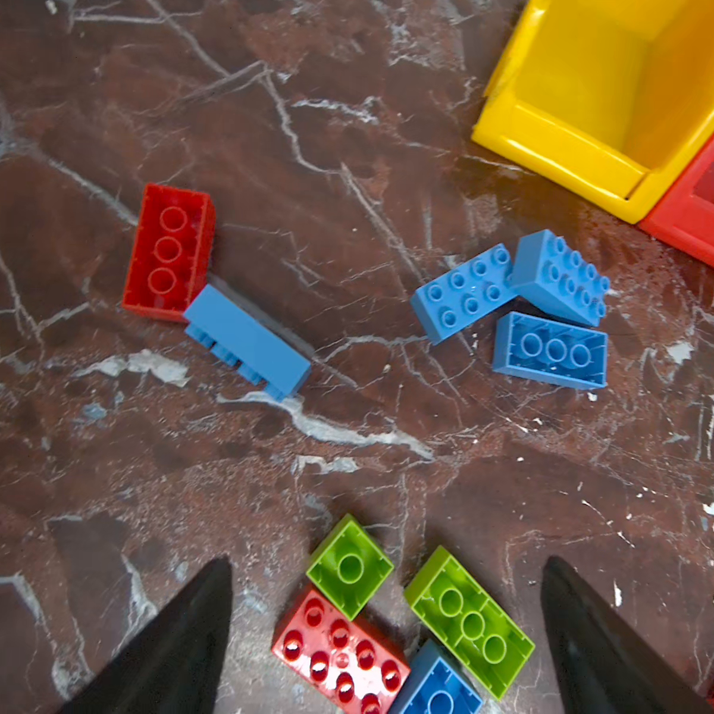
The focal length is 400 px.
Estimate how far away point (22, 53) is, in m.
0.23
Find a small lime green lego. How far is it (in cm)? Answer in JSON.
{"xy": [460, 613], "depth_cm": 21.0}
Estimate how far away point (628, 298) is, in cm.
28.1
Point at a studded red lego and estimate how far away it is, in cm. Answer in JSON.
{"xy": [179, 216], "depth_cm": 21.6}
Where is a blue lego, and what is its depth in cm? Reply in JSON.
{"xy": [468, 291], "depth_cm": 24.0}
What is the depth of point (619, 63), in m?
0.31
